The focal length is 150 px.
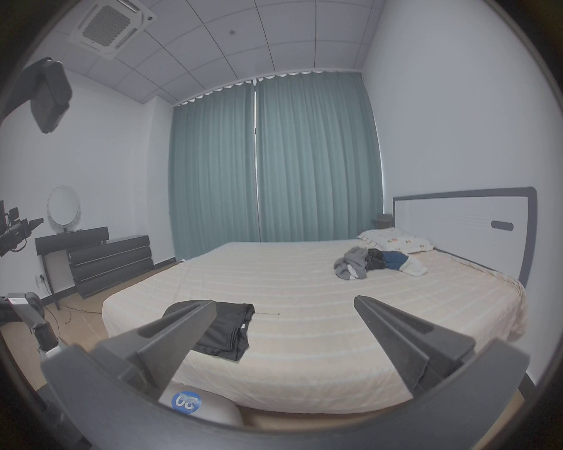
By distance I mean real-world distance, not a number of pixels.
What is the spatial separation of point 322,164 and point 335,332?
1.850 m

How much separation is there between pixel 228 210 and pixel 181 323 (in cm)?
219.0

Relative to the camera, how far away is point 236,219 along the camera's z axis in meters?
2.103

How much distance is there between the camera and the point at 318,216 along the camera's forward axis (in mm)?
1916

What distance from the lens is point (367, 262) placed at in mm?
778

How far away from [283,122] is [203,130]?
1.293 m

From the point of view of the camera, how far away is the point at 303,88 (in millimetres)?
1734

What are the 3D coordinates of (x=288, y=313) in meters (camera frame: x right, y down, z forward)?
(0.027, 0.314, 0.499)

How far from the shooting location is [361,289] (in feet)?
1.949

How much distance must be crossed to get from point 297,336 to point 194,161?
2.623 meters

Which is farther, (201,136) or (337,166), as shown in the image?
(201,136)

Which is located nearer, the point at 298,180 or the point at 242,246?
the point at 242,246

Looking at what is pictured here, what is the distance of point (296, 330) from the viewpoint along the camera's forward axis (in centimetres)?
40.9

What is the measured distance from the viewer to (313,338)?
1.202 ft

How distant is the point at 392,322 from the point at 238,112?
8.664 feet

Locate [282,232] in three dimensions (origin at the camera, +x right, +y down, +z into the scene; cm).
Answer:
(1.1, 8.8, 201.3)

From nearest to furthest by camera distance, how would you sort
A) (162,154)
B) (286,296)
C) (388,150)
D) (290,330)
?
(290,330), (286,296), (388,150), (162,154)

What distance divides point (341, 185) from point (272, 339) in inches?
72.77

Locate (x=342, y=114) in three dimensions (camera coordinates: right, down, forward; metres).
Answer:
(0.835, -1.500, 1.702)

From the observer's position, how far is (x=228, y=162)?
2.028 metres

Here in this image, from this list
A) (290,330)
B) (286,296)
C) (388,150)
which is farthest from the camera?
(388,150)

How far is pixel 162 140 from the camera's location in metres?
1.995

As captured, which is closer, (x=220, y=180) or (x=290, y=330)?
(x=290, y=330)
